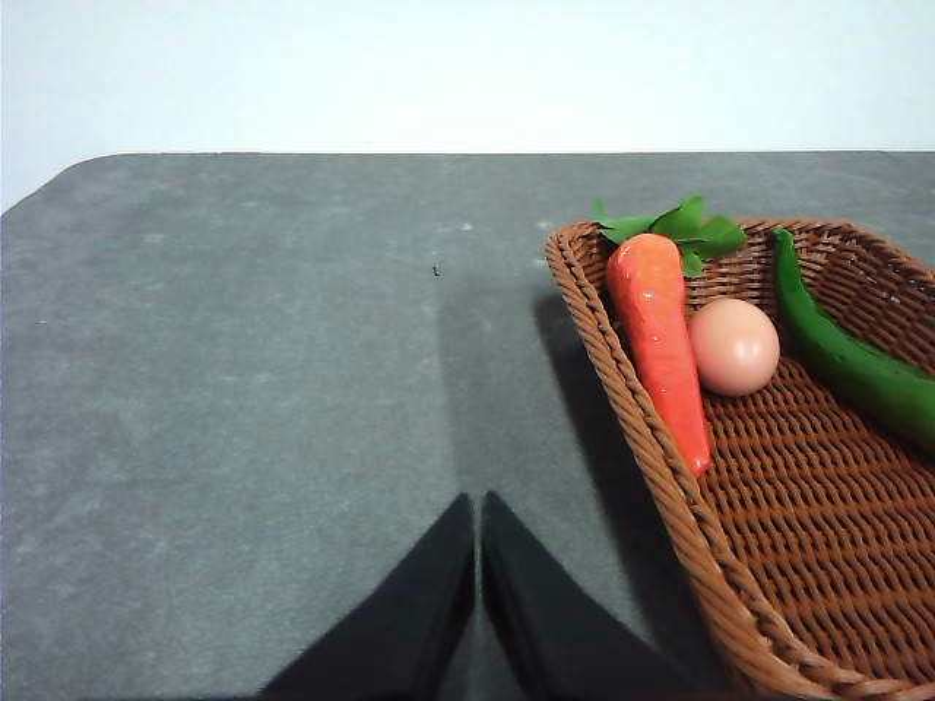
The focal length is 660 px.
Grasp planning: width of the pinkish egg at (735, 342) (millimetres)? approximately 42 millimetres
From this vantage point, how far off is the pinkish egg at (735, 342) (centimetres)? approximately 32 centimetres
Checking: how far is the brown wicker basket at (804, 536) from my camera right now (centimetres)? approximately 26 centimetres
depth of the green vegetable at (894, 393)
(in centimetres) approximately 30 centimetres
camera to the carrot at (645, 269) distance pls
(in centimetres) approximately 34 centimetres
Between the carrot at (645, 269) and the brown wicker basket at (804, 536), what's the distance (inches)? approximately 6 inches
